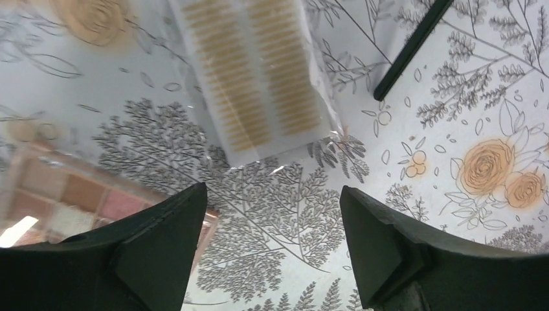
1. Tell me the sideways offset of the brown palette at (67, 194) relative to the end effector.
left 10.6 centimetres
